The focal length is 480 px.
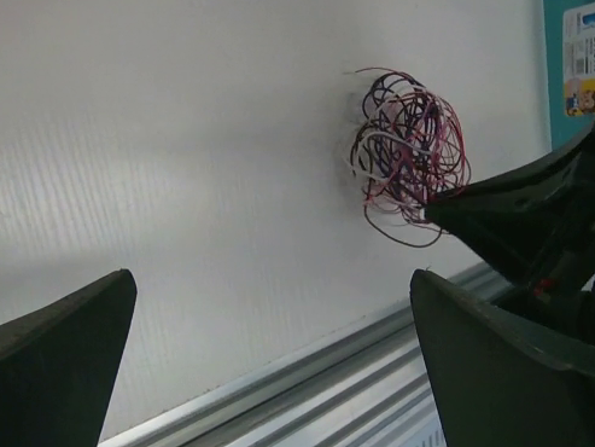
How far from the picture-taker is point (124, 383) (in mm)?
262

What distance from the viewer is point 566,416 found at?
7.2 cm

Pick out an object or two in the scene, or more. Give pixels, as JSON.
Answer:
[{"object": "cables", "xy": [406, 151]}]

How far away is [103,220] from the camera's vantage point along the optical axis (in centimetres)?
25.1

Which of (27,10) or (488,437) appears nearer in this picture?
(488,437)

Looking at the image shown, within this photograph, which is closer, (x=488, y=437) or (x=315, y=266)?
(x=488, y=437)

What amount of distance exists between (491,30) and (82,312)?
0.533 metres

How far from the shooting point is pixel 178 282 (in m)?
0.282

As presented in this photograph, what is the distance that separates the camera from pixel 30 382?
3.37 inches

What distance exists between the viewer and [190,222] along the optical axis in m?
0.285

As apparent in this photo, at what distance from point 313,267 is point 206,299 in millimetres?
92

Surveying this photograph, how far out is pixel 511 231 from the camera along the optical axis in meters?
0.294

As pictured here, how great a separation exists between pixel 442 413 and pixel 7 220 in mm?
208

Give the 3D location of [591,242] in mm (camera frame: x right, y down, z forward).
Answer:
(150, 10, 247)

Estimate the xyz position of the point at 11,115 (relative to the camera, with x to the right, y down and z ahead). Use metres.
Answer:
(-0.137, -0.052, 0.219)

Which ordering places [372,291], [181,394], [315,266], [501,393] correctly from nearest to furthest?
[501,393] < [181,394] < [315,266] < [372,291]

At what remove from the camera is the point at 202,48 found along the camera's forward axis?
286 millimetres

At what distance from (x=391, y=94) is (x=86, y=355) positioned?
35.0 cm
